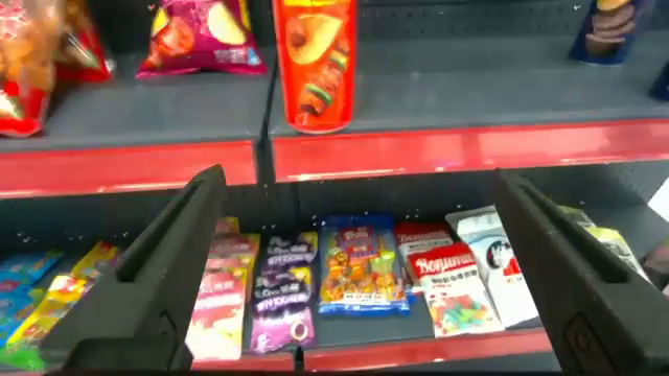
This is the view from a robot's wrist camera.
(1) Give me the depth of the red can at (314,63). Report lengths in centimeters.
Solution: 27.3 cm
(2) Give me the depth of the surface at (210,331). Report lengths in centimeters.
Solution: 57.9 cm
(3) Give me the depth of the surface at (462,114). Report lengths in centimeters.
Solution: 32.7 cm
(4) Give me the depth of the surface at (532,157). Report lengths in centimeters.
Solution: 32.7 cm
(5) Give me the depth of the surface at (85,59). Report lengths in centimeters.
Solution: 43.1 cm
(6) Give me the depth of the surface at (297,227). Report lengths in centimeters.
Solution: 77.5 cm
